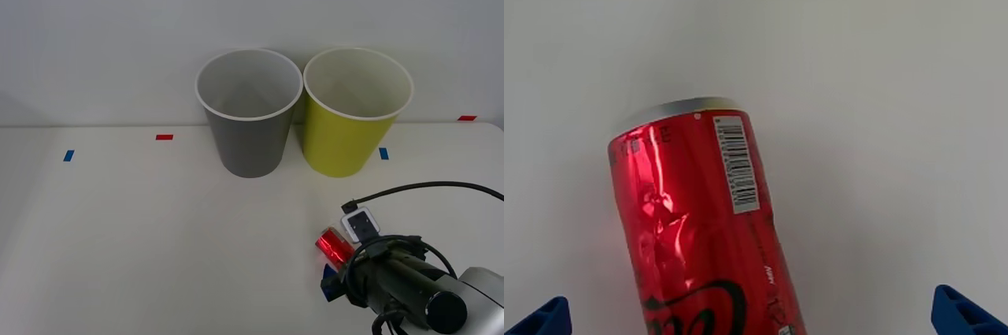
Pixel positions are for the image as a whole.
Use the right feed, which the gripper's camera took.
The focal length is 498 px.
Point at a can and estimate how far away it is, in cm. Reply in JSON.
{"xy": [712, 265], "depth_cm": 14.8}
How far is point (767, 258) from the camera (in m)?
0.156
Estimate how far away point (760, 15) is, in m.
0.225
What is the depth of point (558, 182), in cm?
19.3
